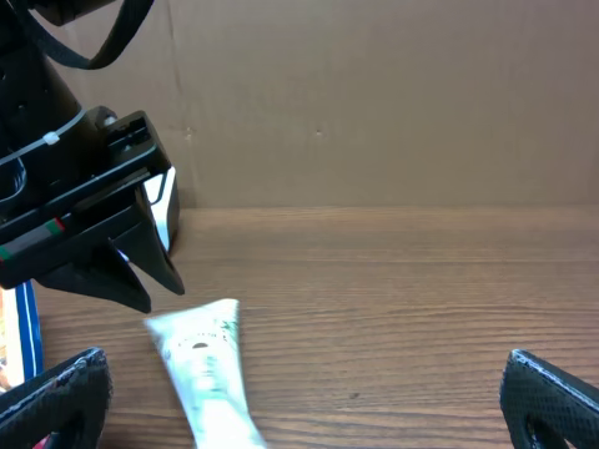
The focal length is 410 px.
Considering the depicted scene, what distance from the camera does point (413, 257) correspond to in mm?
495

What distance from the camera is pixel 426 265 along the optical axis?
18.76 inches

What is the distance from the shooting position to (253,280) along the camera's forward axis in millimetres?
458

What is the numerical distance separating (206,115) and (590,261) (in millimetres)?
537

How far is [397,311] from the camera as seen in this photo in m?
0.402

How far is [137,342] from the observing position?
0.372 m

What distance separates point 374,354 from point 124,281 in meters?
0.220

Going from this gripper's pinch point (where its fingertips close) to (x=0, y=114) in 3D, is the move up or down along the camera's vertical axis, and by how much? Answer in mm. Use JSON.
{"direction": "up", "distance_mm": 76}

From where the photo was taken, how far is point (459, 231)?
0.555 metres

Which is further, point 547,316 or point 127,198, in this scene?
point 547,316

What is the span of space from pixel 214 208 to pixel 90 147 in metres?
0.462

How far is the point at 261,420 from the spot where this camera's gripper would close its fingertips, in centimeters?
22.7

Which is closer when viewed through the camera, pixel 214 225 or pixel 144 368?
pixel 144 368

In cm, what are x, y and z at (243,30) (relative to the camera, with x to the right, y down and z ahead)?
(-7.4, -26.0, 53.9)

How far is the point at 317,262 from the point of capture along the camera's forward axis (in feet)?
1.603

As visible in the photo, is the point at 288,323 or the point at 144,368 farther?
the point at 288,323

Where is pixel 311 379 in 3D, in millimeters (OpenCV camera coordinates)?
(10, 125, 326)

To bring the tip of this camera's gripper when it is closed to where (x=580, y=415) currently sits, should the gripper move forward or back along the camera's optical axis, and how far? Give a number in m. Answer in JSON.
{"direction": "back", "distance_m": 0.027}

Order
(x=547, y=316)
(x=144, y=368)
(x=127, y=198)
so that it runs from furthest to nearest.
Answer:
(x=547, y=316) > (x=144, y=368) > (x=127, y=198)

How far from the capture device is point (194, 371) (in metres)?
0.306

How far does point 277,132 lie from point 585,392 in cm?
55.9

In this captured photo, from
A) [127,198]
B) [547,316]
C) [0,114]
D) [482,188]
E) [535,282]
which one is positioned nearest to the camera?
[0,114]

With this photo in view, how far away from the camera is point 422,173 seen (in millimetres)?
619

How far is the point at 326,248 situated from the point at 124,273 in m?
0.322

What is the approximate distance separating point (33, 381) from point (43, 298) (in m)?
0.430

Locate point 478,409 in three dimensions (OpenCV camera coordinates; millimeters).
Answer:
(132, 137, 295)

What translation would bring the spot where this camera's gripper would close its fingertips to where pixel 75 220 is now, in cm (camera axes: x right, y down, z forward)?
(-10.2, -3.6, 8.7)
